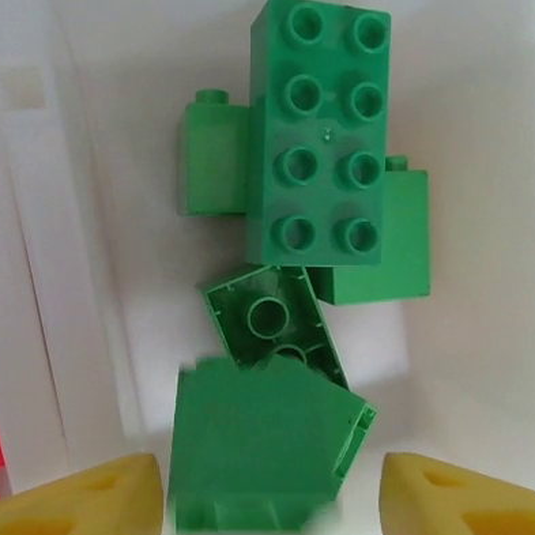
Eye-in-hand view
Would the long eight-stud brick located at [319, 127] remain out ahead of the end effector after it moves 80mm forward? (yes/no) No
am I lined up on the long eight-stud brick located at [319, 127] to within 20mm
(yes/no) No
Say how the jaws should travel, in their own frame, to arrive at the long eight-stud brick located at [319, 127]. Right: 12mm, up: 50mm, forward: 63mm
